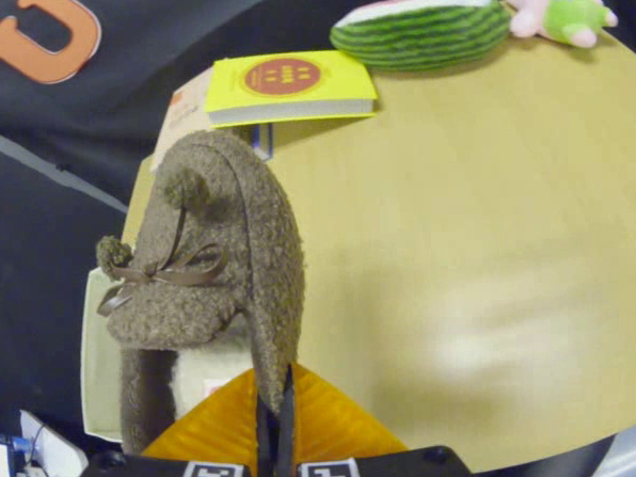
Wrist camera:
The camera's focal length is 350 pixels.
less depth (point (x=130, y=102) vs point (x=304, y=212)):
point (x=304, y=212)
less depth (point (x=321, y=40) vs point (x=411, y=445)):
point (x=411, y=445)
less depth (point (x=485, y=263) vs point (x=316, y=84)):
point (x=485, y=263)
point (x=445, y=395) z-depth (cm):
30.8
